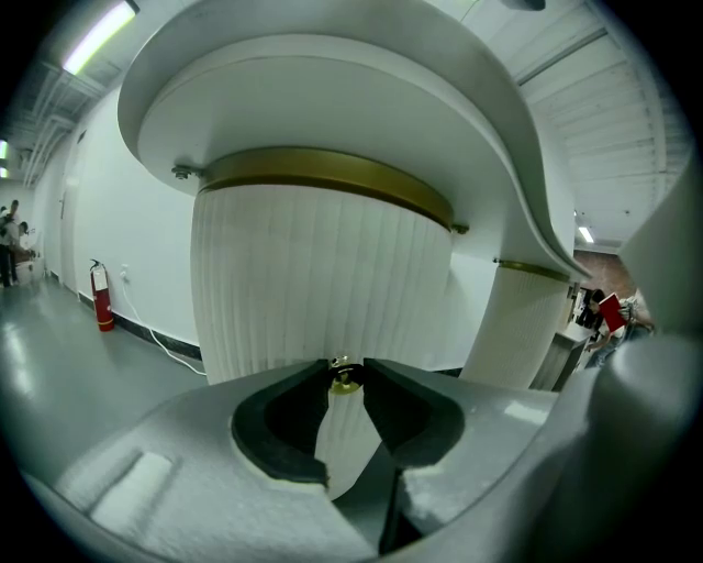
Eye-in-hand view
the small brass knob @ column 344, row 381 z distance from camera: 96 mm
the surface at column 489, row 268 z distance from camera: 764 mm
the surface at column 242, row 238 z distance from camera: 83 mm
